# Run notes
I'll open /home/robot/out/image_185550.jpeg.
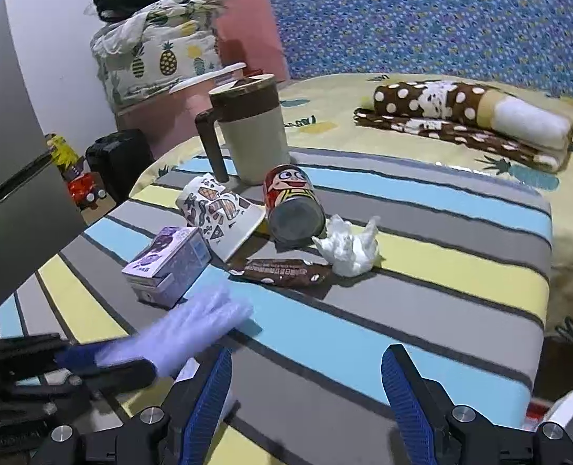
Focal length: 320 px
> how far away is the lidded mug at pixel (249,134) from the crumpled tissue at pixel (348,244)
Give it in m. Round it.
0.22m
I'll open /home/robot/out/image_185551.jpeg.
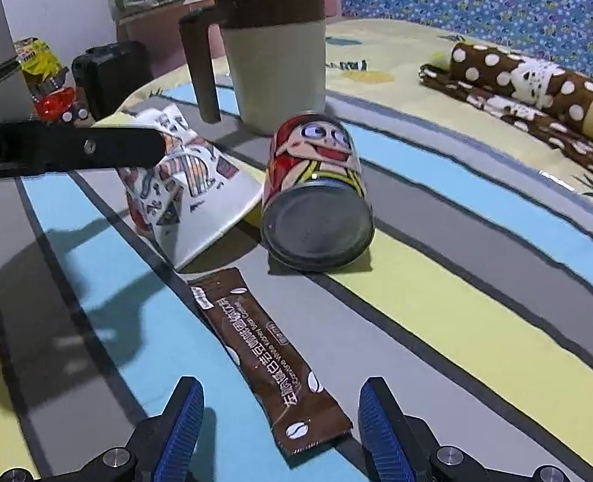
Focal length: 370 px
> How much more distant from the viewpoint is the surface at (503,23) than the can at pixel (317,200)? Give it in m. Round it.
0.75m
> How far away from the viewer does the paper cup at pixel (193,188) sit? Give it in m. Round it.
0.17m
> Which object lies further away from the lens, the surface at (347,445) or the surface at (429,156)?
The surface at (429,156)
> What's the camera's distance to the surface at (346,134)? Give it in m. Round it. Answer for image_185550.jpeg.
0.72m
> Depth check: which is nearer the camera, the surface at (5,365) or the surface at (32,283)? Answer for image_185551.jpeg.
The surface at (5,365)
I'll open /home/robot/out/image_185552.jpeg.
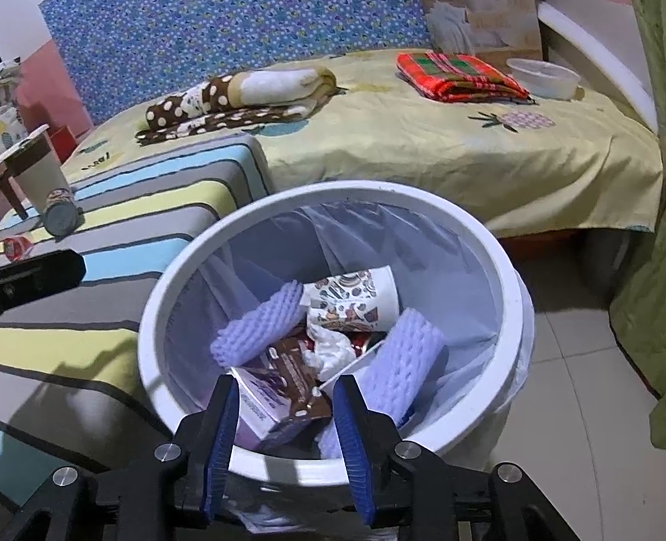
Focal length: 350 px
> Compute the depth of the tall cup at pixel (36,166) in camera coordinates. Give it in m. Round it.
0.38m
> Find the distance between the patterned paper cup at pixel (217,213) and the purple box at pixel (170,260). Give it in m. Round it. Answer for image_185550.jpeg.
0.06m
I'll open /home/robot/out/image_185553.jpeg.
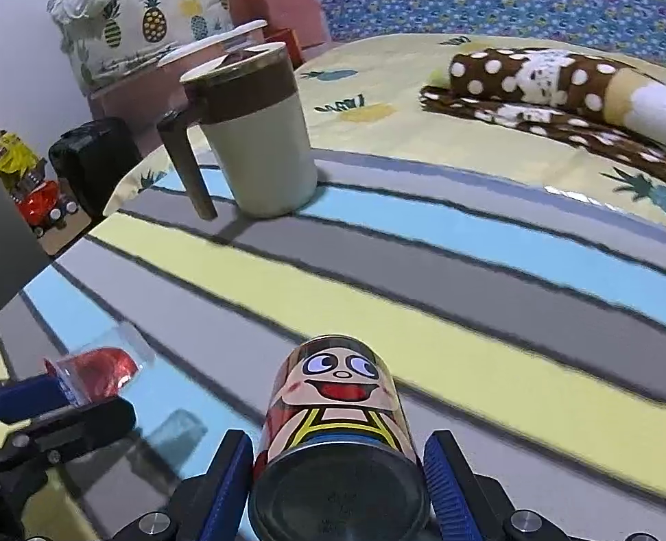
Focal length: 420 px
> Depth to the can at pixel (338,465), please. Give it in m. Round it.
0.10m
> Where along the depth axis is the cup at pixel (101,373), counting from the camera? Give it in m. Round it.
0.15m
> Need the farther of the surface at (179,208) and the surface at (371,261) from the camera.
The surface at (179,208)
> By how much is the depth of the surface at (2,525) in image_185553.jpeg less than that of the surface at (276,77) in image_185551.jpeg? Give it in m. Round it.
0.18m
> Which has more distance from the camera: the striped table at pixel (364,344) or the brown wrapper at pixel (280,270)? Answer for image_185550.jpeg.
The brown wrapper
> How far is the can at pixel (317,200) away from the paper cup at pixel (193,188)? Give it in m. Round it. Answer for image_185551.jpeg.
0.06m
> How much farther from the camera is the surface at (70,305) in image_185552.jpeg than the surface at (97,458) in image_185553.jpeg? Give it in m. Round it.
0.04m
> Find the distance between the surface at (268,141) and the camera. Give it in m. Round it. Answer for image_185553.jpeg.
0.31m
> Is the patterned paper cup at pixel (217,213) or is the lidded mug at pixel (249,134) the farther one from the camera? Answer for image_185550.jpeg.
The lidded mug
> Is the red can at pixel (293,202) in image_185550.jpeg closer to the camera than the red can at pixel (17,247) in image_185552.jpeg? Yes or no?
Yes
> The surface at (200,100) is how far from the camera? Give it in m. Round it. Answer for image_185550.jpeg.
1.11m
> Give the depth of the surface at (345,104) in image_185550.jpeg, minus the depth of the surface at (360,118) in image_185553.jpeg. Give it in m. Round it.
0.26m
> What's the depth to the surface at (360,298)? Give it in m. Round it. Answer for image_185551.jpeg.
0.16m
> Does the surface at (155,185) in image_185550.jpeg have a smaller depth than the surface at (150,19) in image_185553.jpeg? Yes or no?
Yes
